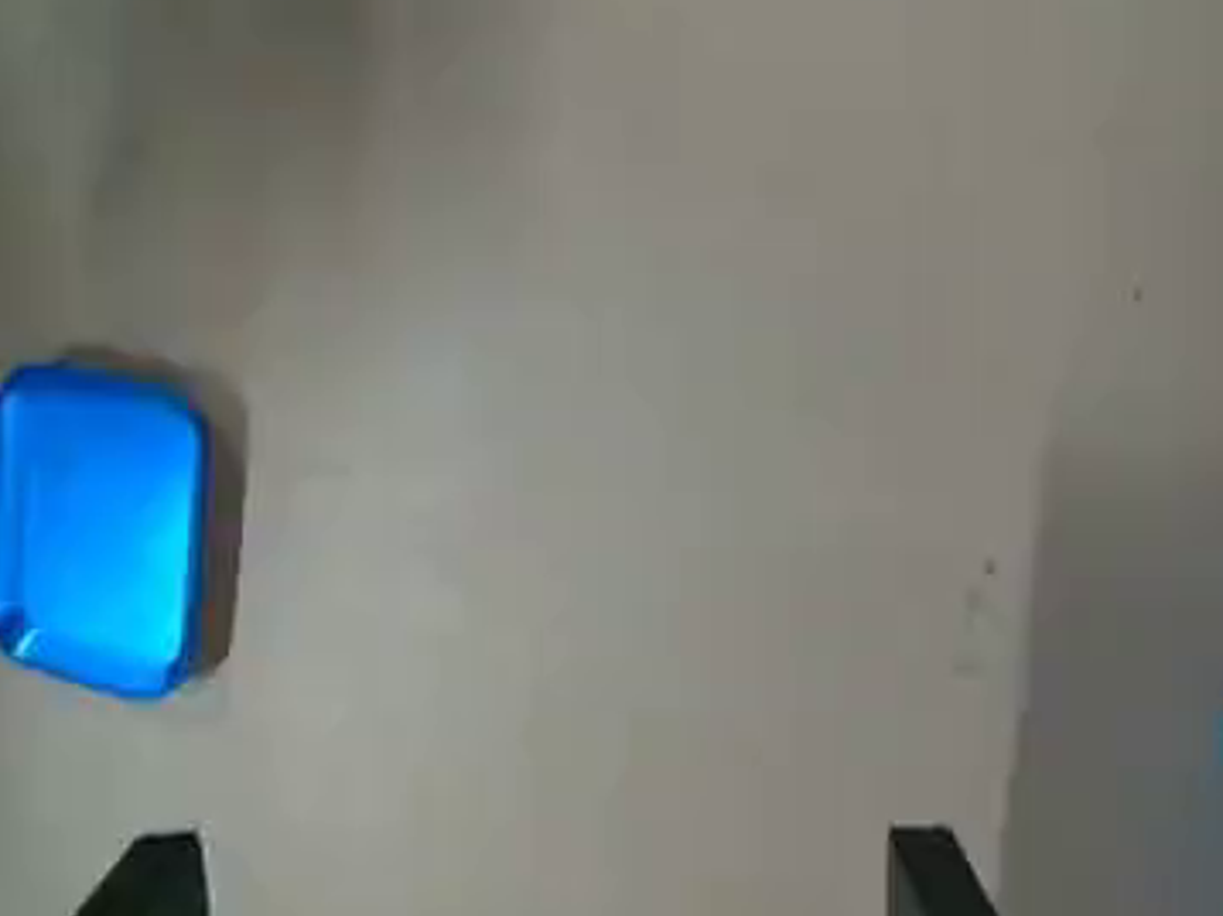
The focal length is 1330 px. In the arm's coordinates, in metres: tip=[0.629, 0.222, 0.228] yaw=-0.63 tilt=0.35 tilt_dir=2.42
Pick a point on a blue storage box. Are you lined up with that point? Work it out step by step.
Blue storage box: pixel (97, 452)
Where the gripper would land: (882, 521)
Error right in the picture ~ -0.264 m
Error up in the picture ~ 0.009 m
Picture right, in the arm's axes = (cos(yaw), sin(yaw)) = (cos(-0.63), sin(-0.63)) = (0.808, -0.589)
Picture up, in the arm's axes = (-sin(yaw), cos(yaw)) = (0.589, 0.808)
Move = error right * picture right + error up * picture up = -0.264 * (0.808, -0.589) + 0.009 * (0.589, 0.808) = (-0.208, 0.163) m
New position = tip + move = (0.629, 0.222) + (-0.208, 0.163) = (0.421, 0.385) m
Distance to move = sqrt((-0.208)**2 + 0.163**2) = 0.264 m
Lined up (within 0.02 m)? 0.264 >= 0.02, so no
